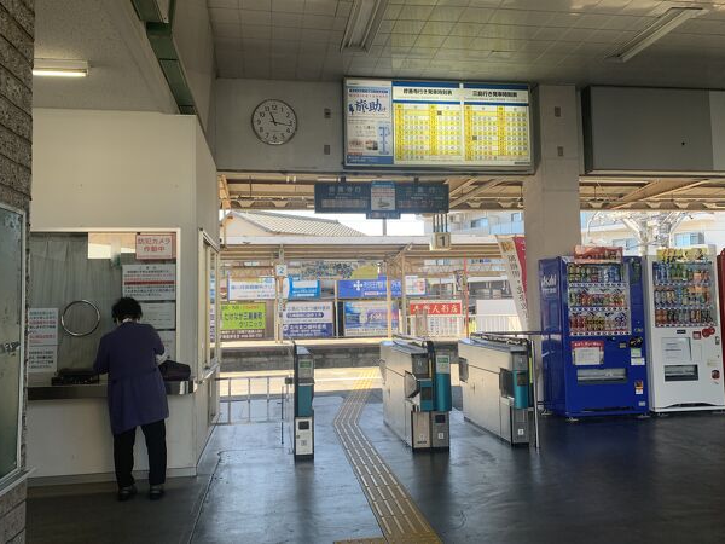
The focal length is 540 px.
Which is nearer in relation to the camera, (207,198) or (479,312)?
(207,198)

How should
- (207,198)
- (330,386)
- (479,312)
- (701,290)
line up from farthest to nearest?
1. (479,312)
2. (330,386)
3. (701,290)
4. (207,198)

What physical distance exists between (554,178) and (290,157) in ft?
11.6

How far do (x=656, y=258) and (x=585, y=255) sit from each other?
3.55ft

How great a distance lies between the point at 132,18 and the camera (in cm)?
327

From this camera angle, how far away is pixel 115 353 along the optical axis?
4.21 m

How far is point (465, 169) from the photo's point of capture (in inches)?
280

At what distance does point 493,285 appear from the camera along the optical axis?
1263 inches

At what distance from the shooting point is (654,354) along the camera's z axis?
6.94m

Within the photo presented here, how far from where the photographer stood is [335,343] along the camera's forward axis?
15651mm

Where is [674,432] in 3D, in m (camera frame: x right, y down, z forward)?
(3.50, 1.79, 6.04)

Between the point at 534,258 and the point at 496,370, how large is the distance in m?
2.25

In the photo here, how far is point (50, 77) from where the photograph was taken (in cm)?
406

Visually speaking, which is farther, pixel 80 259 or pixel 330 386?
pixel 330 386

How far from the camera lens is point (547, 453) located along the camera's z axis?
5.29m

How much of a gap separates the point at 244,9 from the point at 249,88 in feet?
5.27

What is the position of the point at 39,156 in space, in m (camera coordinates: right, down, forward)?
(-2.89, -1.03, 4.78)

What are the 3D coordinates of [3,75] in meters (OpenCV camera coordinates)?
(-1.29, -0.70, 1.91)

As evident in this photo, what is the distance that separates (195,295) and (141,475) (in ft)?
5.43

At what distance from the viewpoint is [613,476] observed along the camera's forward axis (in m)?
4.58

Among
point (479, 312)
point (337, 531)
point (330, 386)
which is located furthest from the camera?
point (479, 312)

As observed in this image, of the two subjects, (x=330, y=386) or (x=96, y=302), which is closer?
(x=96, y=302)

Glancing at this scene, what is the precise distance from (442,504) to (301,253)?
38.1 feet
